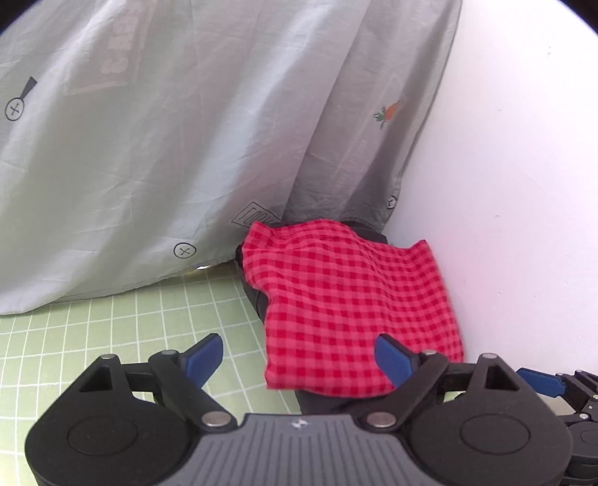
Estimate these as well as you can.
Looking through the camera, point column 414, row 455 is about 46 millimeters away.
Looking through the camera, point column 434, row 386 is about 73 millimeters away.
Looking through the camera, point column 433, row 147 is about 335 millimeters away.
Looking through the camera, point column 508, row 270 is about 249 millimeters away.
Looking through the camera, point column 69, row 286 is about 282 millimeters away.
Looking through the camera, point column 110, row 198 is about 243 millimeters away.
